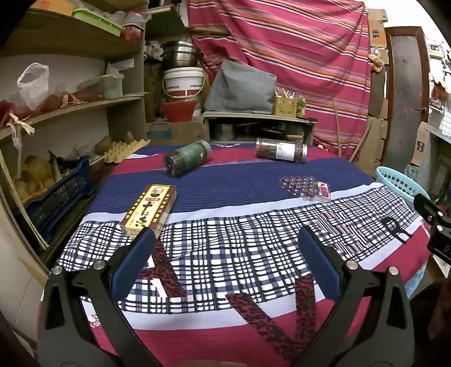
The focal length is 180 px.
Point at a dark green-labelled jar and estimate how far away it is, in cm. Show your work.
Position in the image: (187, 157)
Opposite edges: (183, 146), (192, 168)
Size in pixels = sqrt((192 - 183)**2 + (168 - 146)**2) = 24 px
Real size ~ 5.8 cm
Distance = focal length * real size / size in pixels = 180 * 5.8 / 24 = 43.5 cm
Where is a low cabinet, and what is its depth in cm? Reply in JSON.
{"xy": [259, 124], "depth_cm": 118.5}
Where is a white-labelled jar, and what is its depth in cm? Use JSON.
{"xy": [280, 150], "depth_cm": 46.4}
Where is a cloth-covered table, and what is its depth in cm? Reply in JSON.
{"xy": [225, 183], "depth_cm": 36.9}
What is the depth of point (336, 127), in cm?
145.3
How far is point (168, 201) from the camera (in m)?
0.28
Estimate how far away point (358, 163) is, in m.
1.63
